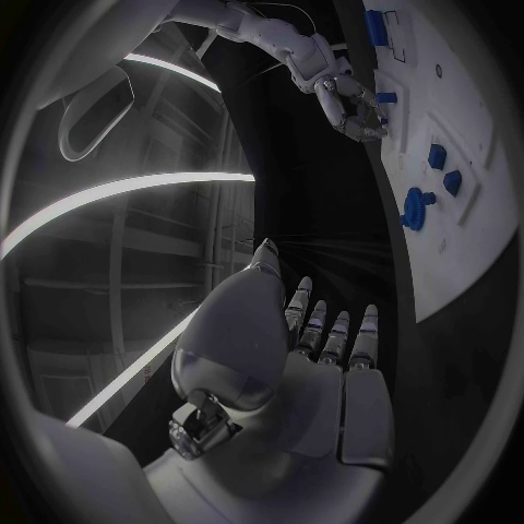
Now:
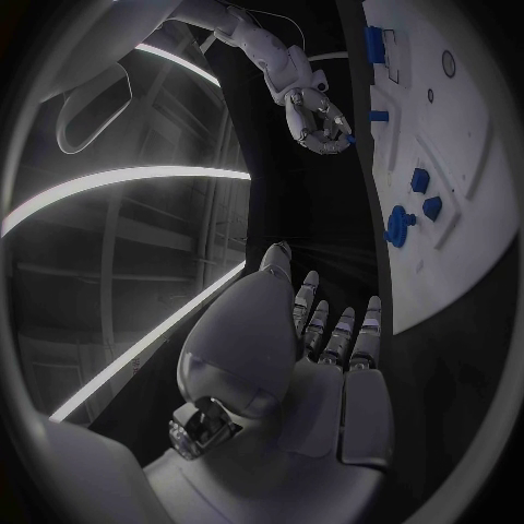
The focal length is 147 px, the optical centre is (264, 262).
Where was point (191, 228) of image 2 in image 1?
[197, 234]
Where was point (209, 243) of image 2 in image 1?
[216, 248]
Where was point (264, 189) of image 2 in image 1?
[269, 188]
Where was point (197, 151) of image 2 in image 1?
[199, 156]
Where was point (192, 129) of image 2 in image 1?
[193, 135]
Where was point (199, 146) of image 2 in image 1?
[201, 152]
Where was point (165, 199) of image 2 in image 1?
[170, 206]
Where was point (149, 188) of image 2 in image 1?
[153, 196]
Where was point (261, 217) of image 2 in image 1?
[267, 217]
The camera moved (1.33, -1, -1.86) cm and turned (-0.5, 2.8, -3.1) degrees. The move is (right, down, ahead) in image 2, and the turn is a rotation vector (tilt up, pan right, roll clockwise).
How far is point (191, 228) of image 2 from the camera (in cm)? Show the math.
In image 1: (197, 234)
Lens distortion: too large to triangulate
Depth ≈ 231.7 cm
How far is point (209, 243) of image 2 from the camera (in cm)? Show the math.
In image 1: (216, 248)
Lens distortion: small
Corrected for the turn = (216, 248) rotated by (0.5, -2.8, 3.1) degrees = (209, 244)
Disparity in y = 244 - 243 = 1 px, too small to triangulate
Depth ≈ 227.2 cm
